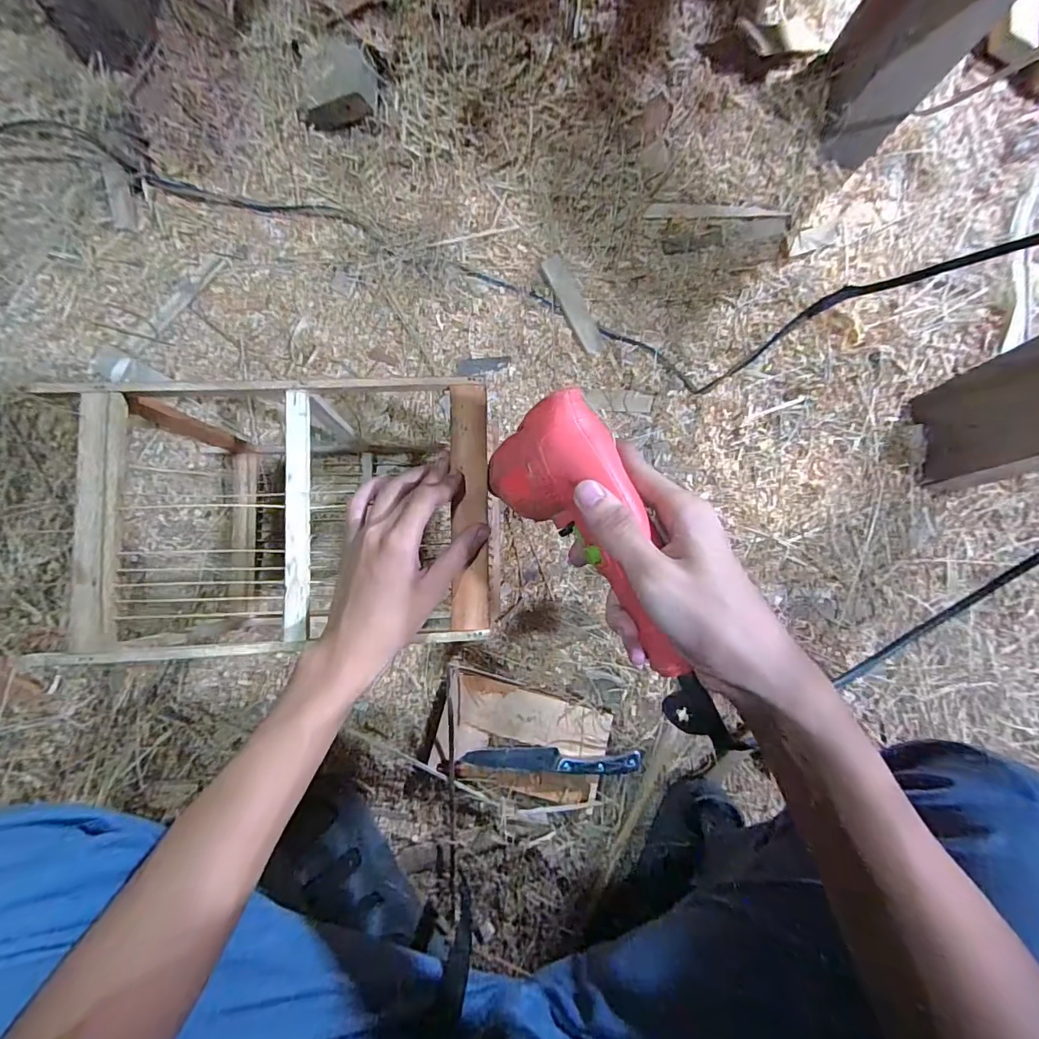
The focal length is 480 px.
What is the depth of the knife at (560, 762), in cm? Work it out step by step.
Edge pixels: (460, 757), (641, 764)
Actual span parallel to the image plane ≈ 20.8 cm
Span in the image = √((641 − 460)² + (764 − 757)²) = 181 px
Depth = focal length × actual span / span in the image = 480 × 20.8 / 181 = 55.2 cm
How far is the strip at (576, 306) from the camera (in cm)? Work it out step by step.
Edge pixels: (549, 258), (599, 354)
Actual span parallel to the image plane ≈ 14.2 cm
Span in the image = √((599 − 549)² + (354 − 258)²) = 108 px
Depth = focal length × actual span / span in the image = 480 × 14.2 / 108 = 63.1 cm
